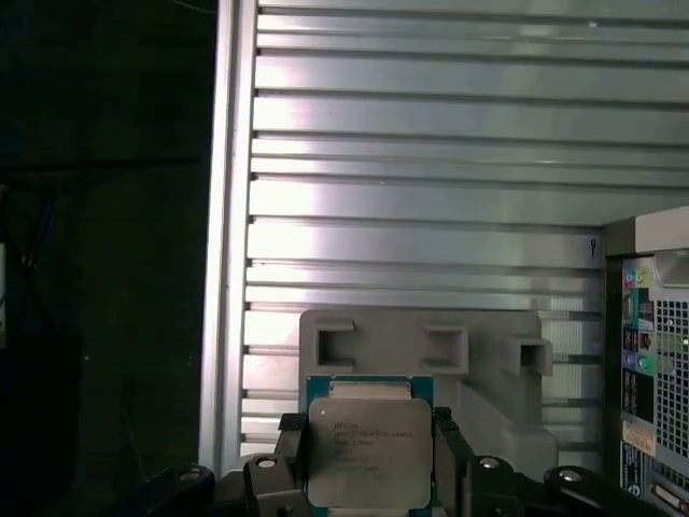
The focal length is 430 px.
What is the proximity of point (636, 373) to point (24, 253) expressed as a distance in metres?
1.390

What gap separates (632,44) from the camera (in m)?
0.401

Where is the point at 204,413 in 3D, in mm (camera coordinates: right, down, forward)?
(-126, 136, 387)

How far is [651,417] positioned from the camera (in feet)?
1.097

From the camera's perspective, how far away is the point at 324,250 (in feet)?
1.293

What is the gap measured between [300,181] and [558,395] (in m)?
0.308

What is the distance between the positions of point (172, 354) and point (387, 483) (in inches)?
47.02

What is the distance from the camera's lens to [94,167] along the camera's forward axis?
1220 mm

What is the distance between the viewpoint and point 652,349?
13.23 inches

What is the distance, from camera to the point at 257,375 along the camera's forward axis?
390 mm

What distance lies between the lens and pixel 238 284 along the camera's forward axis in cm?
39.3

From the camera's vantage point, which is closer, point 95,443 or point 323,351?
point 323,351

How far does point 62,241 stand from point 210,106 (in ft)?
1.920

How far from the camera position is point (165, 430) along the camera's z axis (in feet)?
3.948

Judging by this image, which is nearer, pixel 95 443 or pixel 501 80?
pixel 501 80

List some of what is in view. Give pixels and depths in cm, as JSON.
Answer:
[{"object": "cpu", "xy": [369, 452], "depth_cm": 14.7}]

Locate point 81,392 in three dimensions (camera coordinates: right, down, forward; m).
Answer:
(-0.748, 0.371, 1.212)

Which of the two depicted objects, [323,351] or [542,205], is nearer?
[323,351]
